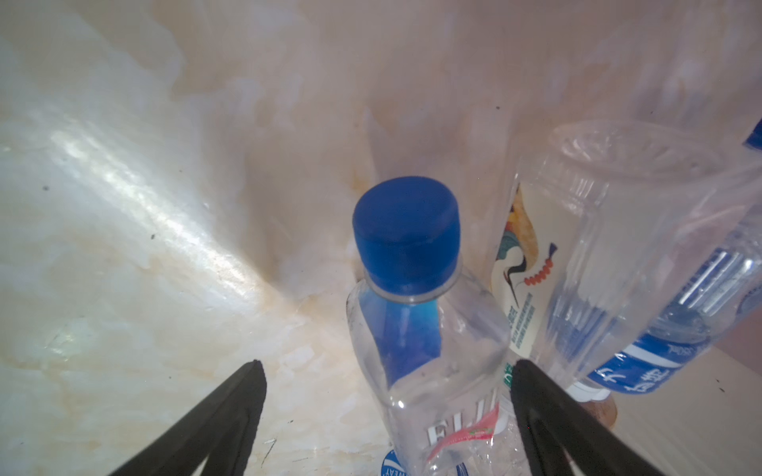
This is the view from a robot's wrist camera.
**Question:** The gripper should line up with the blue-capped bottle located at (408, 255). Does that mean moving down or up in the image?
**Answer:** up

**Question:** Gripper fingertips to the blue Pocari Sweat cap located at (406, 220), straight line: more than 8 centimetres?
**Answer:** nope

